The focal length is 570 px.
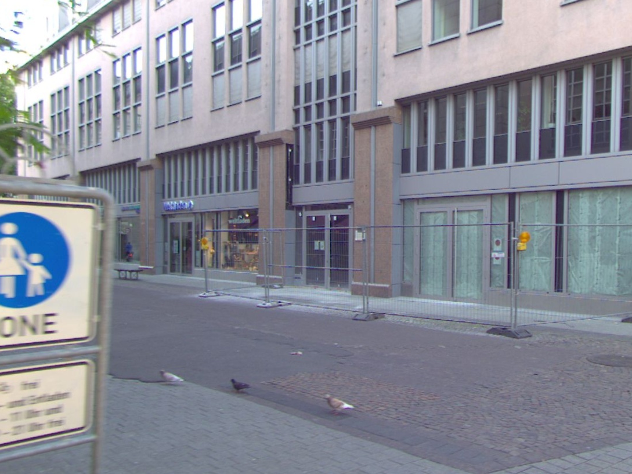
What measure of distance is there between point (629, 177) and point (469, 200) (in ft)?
13.8

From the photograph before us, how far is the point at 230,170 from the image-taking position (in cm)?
2418

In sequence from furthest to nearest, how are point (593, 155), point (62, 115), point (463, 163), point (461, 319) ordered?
point (62, 115) → point (463, 163) → point (593, 155) → point (461, 319)

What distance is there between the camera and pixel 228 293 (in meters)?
17.5

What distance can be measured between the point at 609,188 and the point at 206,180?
57.3 feet

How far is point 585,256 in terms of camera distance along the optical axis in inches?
507

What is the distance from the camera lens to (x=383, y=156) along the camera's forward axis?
671 inches

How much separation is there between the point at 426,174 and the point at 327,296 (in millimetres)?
4398

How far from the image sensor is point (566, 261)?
1318 cm

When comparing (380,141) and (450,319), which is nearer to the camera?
(450,319)

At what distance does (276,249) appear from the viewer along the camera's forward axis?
2111 cm

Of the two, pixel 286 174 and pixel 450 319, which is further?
pixel 286 174

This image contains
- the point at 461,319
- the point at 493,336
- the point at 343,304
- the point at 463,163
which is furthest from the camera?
the point at 463,163

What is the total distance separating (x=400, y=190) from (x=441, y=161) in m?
1.67

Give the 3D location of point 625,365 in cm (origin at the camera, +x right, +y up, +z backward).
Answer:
(416, -166, -731)

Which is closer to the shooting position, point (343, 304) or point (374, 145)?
point (343, 304)

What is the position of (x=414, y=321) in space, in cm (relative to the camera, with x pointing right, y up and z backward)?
(203, -165, -1149)

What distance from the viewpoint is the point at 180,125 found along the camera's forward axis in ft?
87.2

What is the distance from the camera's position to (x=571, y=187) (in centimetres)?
1316

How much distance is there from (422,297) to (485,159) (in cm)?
397

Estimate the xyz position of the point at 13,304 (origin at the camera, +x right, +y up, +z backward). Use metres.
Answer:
(-1.20, -0.26, -2.39)

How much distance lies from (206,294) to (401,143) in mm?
7266

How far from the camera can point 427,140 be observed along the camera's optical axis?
16.2m
